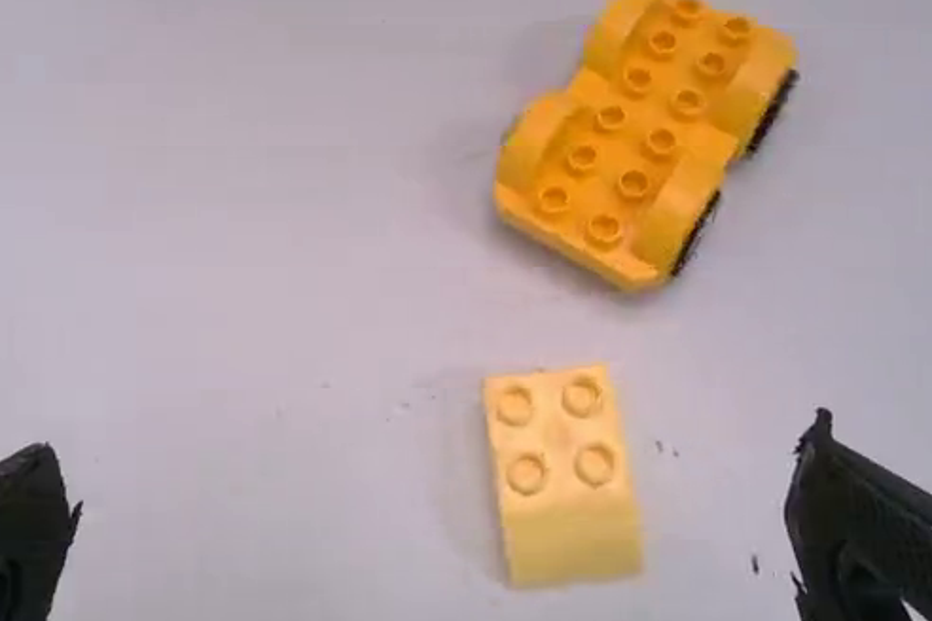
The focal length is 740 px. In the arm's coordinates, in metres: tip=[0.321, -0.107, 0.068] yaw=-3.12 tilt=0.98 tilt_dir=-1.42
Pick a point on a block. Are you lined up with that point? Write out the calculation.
Block: pixel (563, 481)
Going straight down, the gripper lands at: (502, 548)
Offset right in the image ≈ 0.015 m
Offset up in the image ≈ 0.014 m
Image right, in the arm's axes = (cos(yaw), sin(yaw)) = (cos(-3.12), sin(-3.12)) = (-1.000, -0.022)
Image up, in the arm's axes = (-sin(yaw), cos(yaw)) = (0.022, -1.000)
Move = offset right × image right + offset up × image up = 0.015 × (-1.000, -0.022) + 0.014 × (0.022, -1.000) = (-0.015, -0.014) m
Target = tip + move = (0.321, -0.107) + (-0.015, -0.014) = (0.306, -0.121) m
Distance to move = √((-0.015)² + (-0.014)²) = 0.021 m
Lined up (within 0.02 m)? 0.021 ≥ 0.02, so no
